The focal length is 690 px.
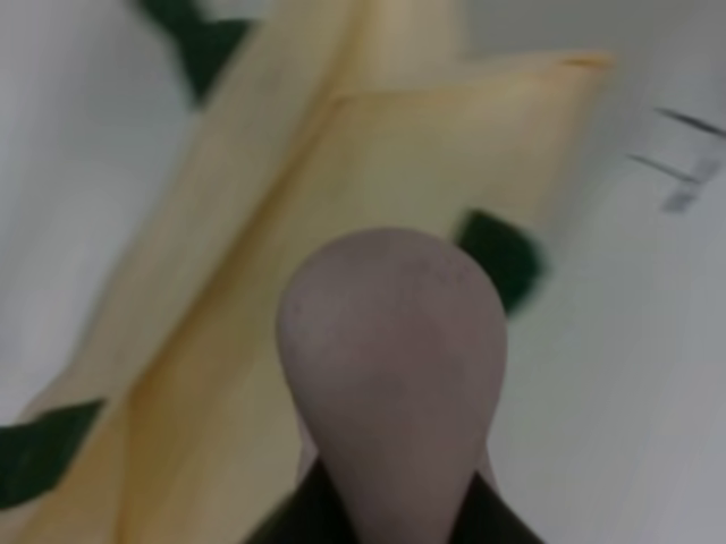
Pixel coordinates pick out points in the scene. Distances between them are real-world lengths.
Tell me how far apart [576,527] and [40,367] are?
34.7 centimetres

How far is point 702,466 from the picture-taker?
304 millimetres

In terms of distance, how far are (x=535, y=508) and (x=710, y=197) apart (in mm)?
171

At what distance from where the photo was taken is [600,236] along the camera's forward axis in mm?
349

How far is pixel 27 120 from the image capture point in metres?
0.517

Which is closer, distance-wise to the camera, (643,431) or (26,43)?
(643,431)

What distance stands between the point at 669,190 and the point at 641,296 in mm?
56

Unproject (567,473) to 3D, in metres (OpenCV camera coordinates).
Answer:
(0.094, 0.093, 0.323)

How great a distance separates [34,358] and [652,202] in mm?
394

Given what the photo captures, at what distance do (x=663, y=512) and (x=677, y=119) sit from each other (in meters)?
0.192

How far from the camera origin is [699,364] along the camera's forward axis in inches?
12.47

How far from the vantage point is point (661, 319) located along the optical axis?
1.078 ft

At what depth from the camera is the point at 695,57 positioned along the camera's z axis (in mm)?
361

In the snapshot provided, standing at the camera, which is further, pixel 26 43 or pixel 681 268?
pixel 26 43

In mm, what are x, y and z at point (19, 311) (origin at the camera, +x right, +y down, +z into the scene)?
(-239, 26, 483)

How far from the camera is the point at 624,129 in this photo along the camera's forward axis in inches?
14.25

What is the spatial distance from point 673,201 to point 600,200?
0.033 meters

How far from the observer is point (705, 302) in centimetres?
32.4

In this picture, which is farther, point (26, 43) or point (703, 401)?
point (26, 43)

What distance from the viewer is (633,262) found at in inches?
13.36

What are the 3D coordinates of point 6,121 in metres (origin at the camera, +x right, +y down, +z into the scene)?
(-0.267, -0.113, 0.519)
